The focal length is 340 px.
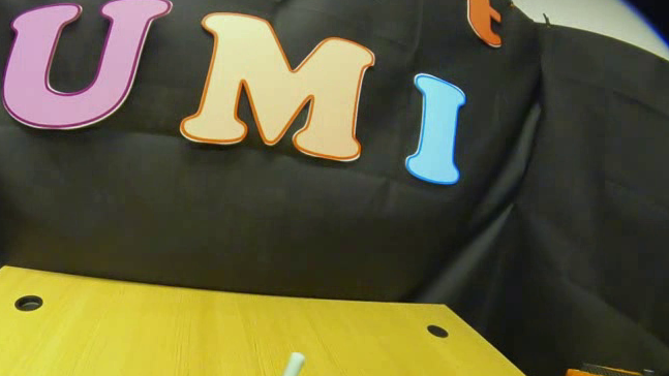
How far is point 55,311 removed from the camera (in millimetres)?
360

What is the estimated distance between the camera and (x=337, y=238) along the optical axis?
69.7cm

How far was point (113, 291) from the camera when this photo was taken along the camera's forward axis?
0.49m

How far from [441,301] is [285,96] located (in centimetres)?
70.0

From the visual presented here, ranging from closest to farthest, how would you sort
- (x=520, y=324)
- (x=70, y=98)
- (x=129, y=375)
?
(x=129, y=375), (x=70, y=98), (x=520, y=324)

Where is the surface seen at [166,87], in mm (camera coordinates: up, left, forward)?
(218, 271, 505)

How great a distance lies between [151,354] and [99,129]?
1.445ft

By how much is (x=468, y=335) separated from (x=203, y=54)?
897 mm

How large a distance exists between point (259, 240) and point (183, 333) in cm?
25.7

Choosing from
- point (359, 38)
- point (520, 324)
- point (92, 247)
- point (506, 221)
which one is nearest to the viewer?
point (92, 247)

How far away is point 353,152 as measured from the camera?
676mm

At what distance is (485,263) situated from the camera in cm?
84.9

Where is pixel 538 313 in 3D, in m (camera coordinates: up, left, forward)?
(-0.305, -0.549, 0.682)

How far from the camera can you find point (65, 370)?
0.25m

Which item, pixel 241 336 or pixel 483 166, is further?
pixel 483 166

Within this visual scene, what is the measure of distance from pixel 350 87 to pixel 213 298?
0.56m

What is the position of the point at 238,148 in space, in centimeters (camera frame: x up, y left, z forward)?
(8.7, 16.9, 58.2)

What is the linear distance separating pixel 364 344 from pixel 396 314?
0.20 metres

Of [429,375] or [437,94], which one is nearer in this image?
[429,375]

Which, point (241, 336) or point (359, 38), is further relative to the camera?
point (359, 38)

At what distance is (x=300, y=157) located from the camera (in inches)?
24.96

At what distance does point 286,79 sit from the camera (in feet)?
1.96

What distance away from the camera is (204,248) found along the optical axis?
1.938ft
